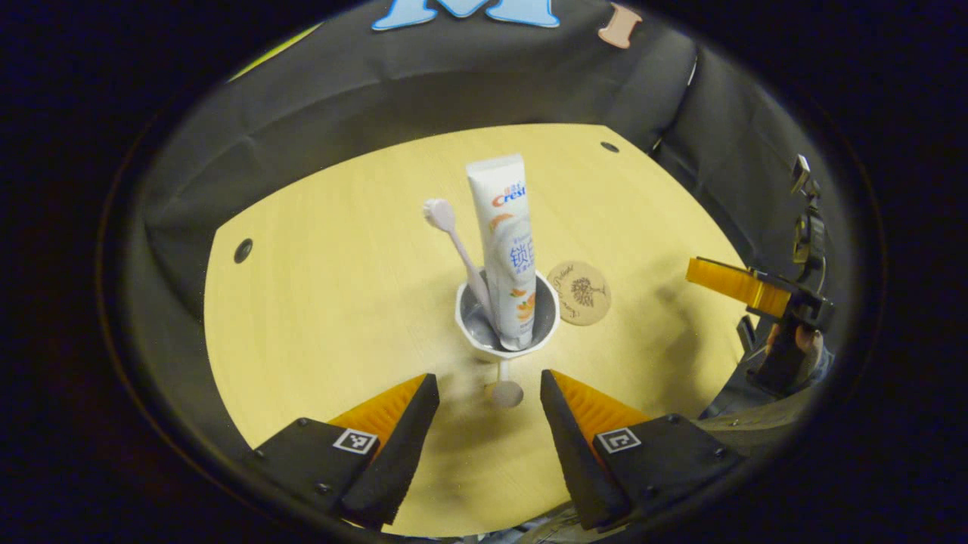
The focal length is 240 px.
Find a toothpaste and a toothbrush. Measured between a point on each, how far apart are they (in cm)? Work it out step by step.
Toothpaste: at (495, 176), depth ≈ 11.7 cm
Toothbrush: at (439, 212), depth ≈ 12.9 cm
Offset in the image plane ≈ 3.7 cm
Depth offset = 12.9 - 11.7 = 1.2 cm
Distance = sqrt(offset in the image plane^2 + depth offset^2) = sqrt(3.7^2 + 1.2^2) = 3.9 cm
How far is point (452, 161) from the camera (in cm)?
40.7
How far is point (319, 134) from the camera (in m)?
0.350
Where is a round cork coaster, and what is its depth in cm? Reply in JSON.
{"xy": [576, 278], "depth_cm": 29.9}
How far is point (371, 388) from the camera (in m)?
0.221
